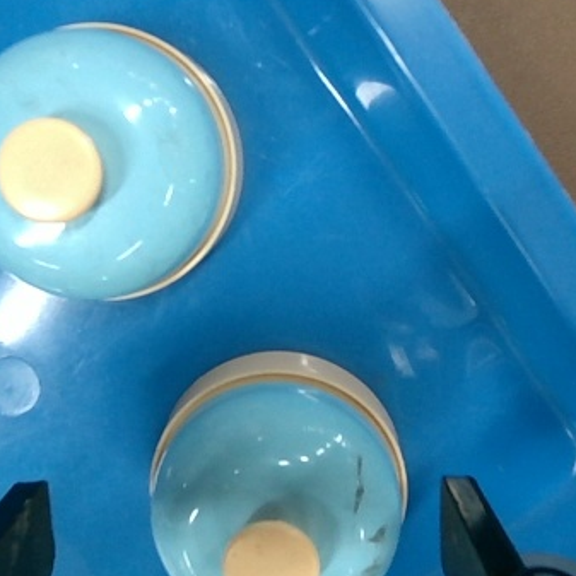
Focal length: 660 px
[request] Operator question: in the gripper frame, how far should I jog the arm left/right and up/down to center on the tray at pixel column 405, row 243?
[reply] 40 millimetres to the right, 61 millimetres up
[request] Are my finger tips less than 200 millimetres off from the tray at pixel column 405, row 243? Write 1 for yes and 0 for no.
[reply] 1
